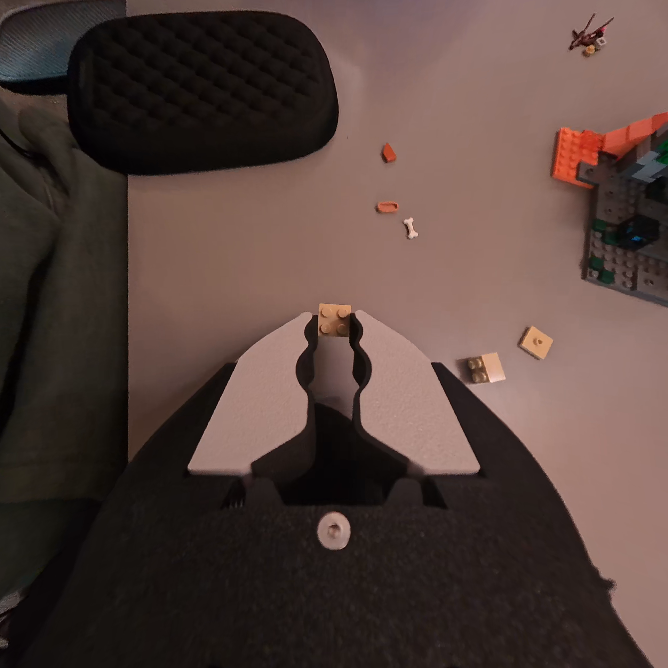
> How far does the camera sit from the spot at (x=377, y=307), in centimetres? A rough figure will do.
18 centimetres
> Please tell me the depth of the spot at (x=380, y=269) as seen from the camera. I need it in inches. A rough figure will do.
8 inches
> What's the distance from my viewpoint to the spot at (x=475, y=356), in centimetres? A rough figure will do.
18 centimetres
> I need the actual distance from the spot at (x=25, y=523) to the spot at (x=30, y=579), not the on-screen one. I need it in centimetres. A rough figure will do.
3 centimetres
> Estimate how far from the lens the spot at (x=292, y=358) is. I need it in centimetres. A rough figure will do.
10 centimetres
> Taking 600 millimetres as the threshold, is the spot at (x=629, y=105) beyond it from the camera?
nope
